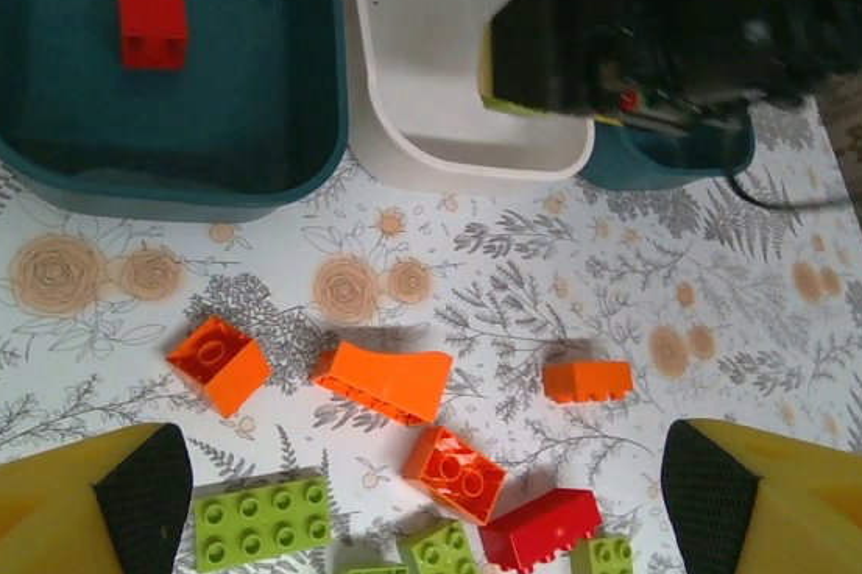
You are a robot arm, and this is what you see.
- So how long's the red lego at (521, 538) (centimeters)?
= 6.9
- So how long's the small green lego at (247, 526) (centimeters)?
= 6.2
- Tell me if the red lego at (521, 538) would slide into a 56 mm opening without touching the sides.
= Yes
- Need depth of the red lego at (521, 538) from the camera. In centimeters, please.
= 32.0
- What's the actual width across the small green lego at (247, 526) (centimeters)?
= 3.1
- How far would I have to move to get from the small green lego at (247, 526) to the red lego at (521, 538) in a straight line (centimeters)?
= 14.3
